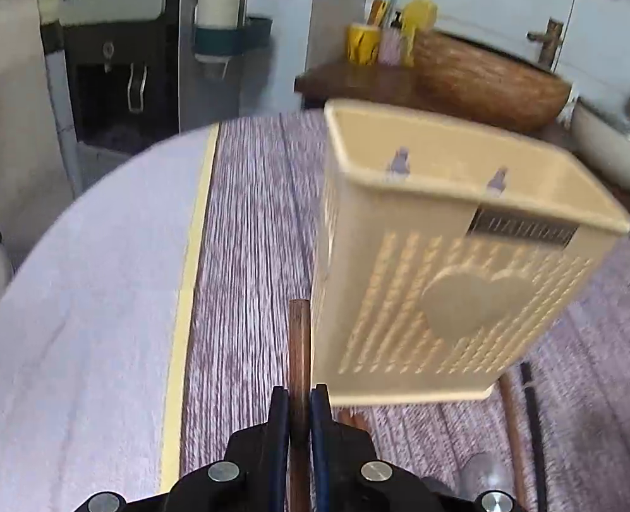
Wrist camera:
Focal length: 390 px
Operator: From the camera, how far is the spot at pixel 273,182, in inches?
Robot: ~15.7 inches
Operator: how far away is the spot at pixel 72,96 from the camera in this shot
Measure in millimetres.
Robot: ~715 millimetres
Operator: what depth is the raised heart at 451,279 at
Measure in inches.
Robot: ~5.9 inches
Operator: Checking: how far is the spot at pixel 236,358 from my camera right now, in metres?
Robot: ~0.237 metres
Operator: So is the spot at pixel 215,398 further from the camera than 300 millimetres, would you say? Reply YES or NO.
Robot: NO
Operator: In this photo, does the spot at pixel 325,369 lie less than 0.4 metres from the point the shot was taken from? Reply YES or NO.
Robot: YES
